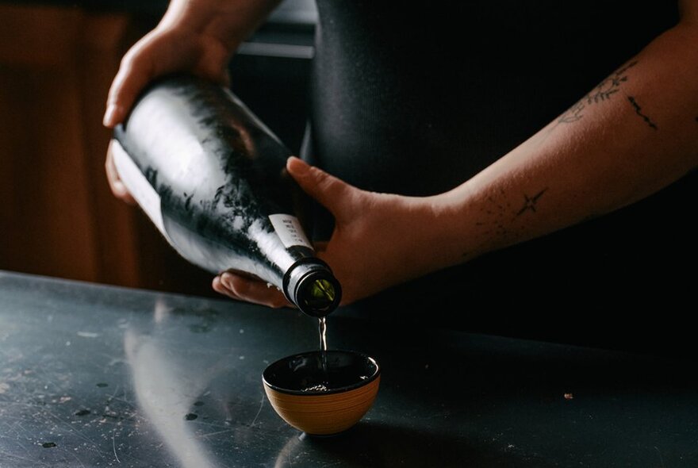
point-to-point distance the small bowl located at [322, 389]–the wine bottle located at [221, 187] ... 182 mm
the wine bottle located at [221, 187] - width ... 101 mm
far object the small bowl located at [322, 389] vs the wine bottle located at [221, 187] ... The wine bottle
object width the small bowl located at [322, 389] ... 64 mm
